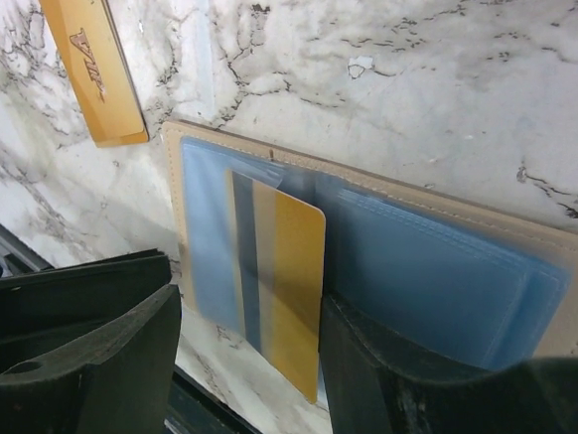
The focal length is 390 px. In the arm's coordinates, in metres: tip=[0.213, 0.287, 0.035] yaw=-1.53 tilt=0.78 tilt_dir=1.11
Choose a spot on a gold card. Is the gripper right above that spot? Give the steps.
Gold card: pixel (79, 24)
Spot straight below the gripper: (265, 279)
Offset right in the picture: about -0.115 m
Offset up in the picture: about 0.090 m
Picture right, in the arm's axes = (cos(yaw), sin(yaw)) = (cos(-1.53), sin(-1.53)) = (0.041, -0.999)
Picture up, in the arm's axes = (-sin(yaw), cos(yaw)) = (0.999, 0.041)
Move = offset right * picture right + offset up * picture up = -0.115 * (0.041, -0.999) + 0.090 * (0.999, 0.041) = (0.085, 0.119) m
Target = tip + move = (0.213, 0.287) + (0.085, 0.119) = (0.298, 0.406) m
Distance to move = sqrt(0.085^2 + 0.119^2) = 0.146 m
Lined up (within 0.02 m)? 0.146 >= 0.02, so no
